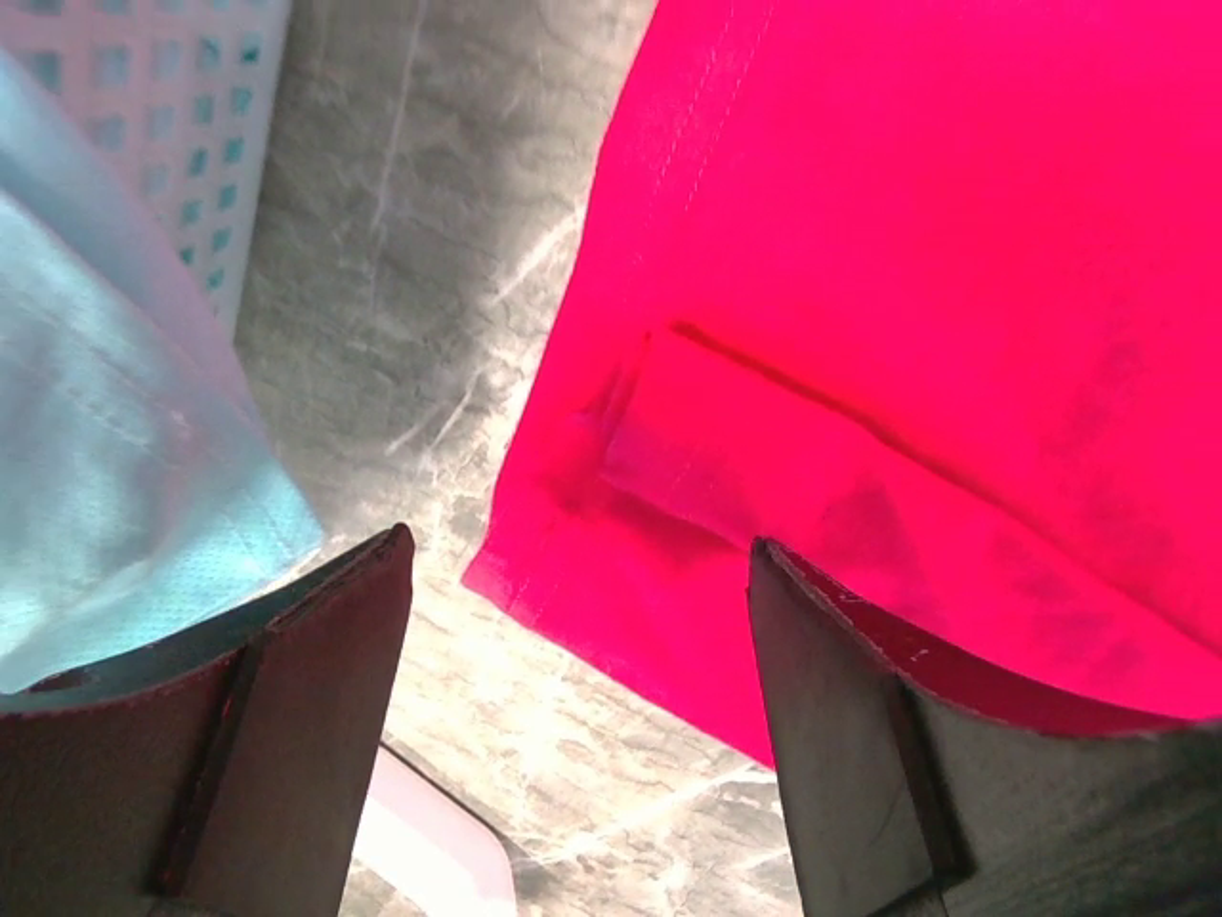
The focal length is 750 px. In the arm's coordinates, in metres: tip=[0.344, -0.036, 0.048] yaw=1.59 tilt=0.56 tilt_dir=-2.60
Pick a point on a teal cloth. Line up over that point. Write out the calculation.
Teal cloth: pixel (149, 507)
Spot straight below the gripper: (624, 488)
Error right in the picture ≈ -0.049 m
Error up in the picture ≈ 0.025 m, after correcting for the viewing angle (in raw pixels, the point is below the landing spot)
Picture right, in the arm's axes = (cos(yaw), sin(yaw)) = (cos(1.59), sin(1.59)) = (-0.019, 1.000)
Picture up, in the arm's axes = (-sin(yaw), cos(yaw)) = (-1.000, -0.019)
Move = error right · picture right + error up · picture up = -0.049 · (-0.019, 1.000) + 0.025 · (-1.000, -0.019) = (-0.024, -0.049) m
New position = tip + move = (0.344, -0.036) + (-0.024, -0.049) = (0.320, -0.085) m
Distance to move = √((-0.024)² + (-0.049)²) = 0.055 m
Lined up before the move (within 0.02 m)? 0.055 ≥ 0.02, so no
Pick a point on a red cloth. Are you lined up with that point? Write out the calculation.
Red cloth: pixel (888, 323)
Spot straight below the gripper: (624, 488)
Error right in the picture ≈ 0.053 m
Error up in the picture ≈ 0.043 m
Picture right, in the arm's axes = (cos(yaw), sin(yaw)) = (cos(1.59), sin(1.59)) = (-0.019, 1.000)
Picture up, in the arm's axes = (-sin(yaw), cos(yaw)) = (-1.000, -0.019)
Move = error right · picture right + error up · picture up = 0.053 · (-0.019, 1.000) + 0.043 · (-1.000, -0.019) = (-0.044, 0.052) m
New position = tip + move = (0.344, -0.036) + (-0.044, 0.052) = (0.300, 0.016) m
Distance to move = √((-0.044)² + 0.052²) = 0.068 m
Lined up (within 0.02 m)? 0.068 ≥ 0.02, so no
